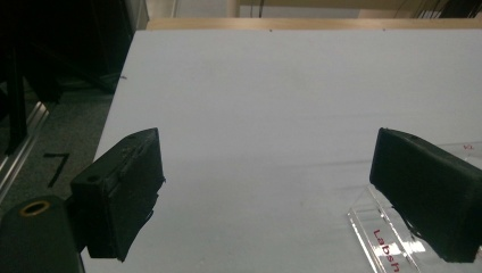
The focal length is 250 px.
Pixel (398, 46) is 0 cm above the table.
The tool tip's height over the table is 8 cm.
